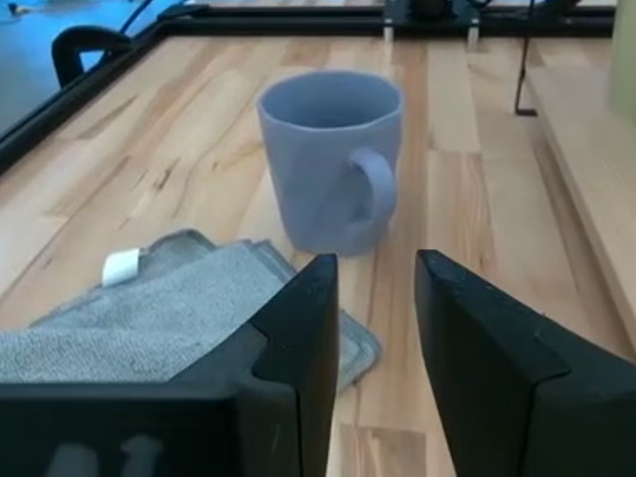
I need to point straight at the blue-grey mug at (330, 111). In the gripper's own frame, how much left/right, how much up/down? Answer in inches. Left: 0.3 in and down: 1.1 in
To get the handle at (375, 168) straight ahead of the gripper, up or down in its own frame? Down
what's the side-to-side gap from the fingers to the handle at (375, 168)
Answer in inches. Right: 0.7 in
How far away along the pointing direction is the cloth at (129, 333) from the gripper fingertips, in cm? Around 13.5 cm
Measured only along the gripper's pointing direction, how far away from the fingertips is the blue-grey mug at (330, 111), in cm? Around 27.1 cm
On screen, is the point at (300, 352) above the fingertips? Nope
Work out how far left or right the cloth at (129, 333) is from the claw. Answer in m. Left: 0.109 m
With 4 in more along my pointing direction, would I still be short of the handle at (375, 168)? Yep
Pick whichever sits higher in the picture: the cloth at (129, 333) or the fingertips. The fingertips
